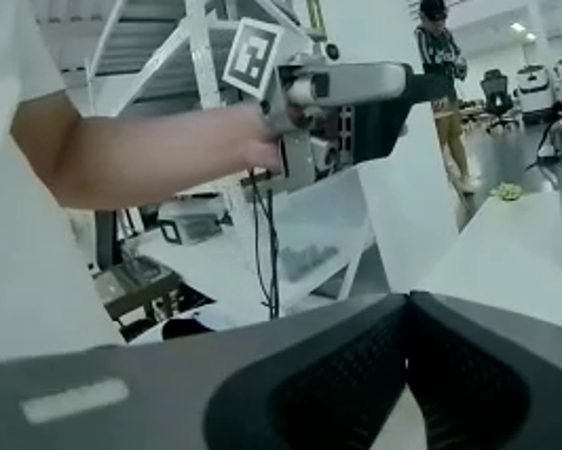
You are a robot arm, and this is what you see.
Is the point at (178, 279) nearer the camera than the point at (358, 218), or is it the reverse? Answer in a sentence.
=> Of the point at (178, 279) and the point at (358, 218), the lower depth value goes to the point at (358, 218).
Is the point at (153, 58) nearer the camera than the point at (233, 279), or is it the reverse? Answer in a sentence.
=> Of the point at (153, 58) and the point at (233, 279), the lower depth value goes to the point at (153, 58).
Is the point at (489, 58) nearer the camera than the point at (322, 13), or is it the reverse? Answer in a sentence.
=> Of the point at (489, 58) and the point at (322, 13), the lower depth value goes to the point at (322, 13).
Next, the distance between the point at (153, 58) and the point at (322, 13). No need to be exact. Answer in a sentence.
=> Measured point to point, the point at (153, 58) and the point at (322, 13) are 0.6 m apart.
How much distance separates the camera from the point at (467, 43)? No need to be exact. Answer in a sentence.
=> From the lens, the point at (467, 43) is about 5.1 m away.
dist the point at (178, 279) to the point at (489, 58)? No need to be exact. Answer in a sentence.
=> The estimated distance from the point at (489, 58) to the point at (178, 279) is 6.7 m.
